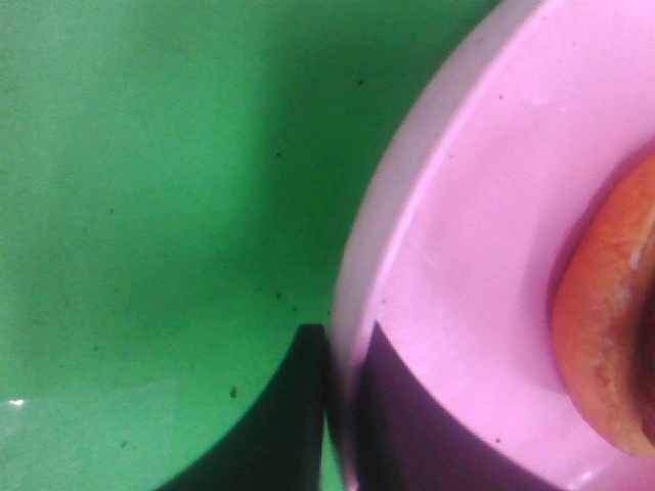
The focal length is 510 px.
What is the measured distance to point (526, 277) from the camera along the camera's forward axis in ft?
0.453

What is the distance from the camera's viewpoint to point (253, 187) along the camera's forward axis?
0.447ft

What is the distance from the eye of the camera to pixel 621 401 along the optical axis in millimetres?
139

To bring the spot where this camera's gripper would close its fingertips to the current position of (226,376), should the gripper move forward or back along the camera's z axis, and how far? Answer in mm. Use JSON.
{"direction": "forward", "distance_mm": 29}

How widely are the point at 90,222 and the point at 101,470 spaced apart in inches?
2.88

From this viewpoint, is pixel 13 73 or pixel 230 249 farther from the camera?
pixel 230 249

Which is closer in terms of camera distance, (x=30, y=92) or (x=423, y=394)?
(x=423, y=394)

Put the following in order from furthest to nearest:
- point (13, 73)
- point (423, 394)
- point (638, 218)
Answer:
point (638, 218) → point (13, 73) → point (423, 394)

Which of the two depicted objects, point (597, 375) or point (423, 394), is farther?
point (597, 375)

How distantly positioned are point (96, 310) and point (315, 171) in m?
0.068

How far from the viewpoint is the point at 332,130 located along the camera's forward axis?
0.139 meters

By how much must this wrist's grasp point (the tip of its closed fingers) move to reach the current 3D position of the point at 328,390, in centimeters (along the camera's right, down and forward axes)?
(0.0, 0.0, -2.3)

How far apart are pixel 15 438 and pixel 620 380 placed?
161 millimetres

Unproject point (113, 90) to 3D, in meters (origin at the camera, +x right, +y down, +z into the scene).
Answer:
(-0.050, -0.031, 0.119)

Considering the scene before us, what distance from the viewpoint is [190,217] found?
133 millimetres

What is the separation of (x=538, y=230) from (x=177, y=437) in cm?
11.7

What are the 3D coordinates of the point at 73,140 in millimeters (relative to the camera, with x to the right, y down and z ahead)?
(-59, -20, 120)

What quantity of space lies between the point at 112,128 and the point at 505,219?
99mm

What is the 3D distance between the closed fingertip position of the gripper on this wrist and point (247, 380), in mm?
42

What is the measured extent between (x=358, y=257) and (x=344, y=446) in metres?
0.032

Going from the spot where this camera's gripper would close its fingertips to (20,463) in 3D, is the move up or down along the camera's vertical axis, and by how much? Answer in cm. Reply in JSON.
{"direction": "down", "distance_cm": 3.3}

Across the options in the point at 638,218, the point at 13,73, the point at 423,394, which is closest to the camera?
the point at 423,394

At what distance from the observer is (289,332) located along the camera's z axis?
0.499 ft

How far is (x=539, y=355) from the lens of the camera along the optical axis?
14.6cm

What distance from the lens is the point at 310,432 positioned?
0.073 m

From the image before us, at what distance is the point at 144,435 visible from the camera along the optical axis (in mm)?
147

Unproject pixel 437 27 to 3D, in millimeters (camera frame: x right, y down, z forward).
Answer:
(30, -54, 140)
